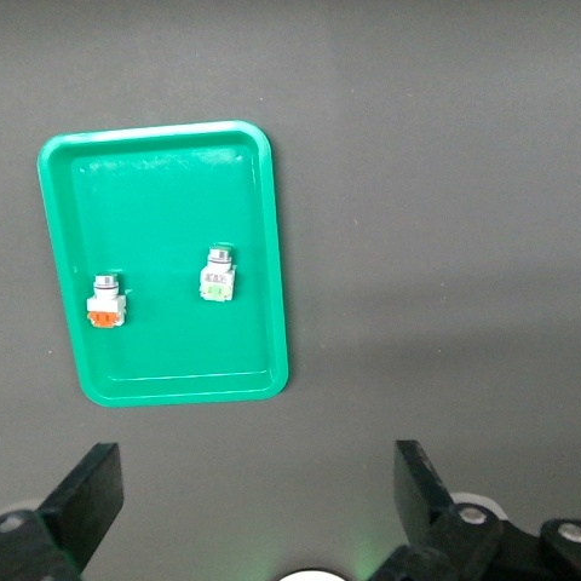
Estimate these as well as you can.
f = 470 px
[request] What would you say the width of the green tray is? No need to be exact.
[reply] About 0.27 metres.
